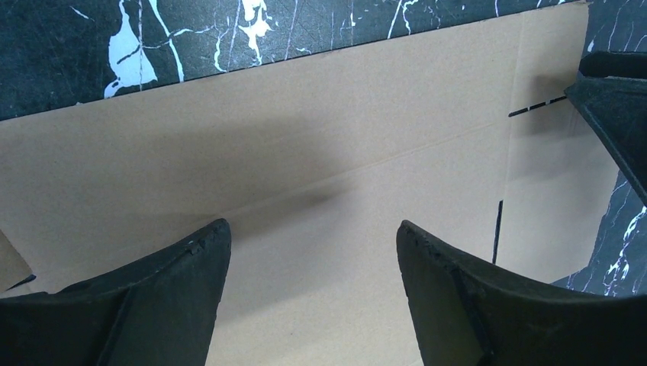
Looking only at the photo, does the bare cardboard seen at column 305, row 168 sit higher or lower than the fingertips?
Higher.

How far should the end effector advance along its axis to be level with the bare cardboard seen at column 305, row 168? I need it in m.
0.025 m.

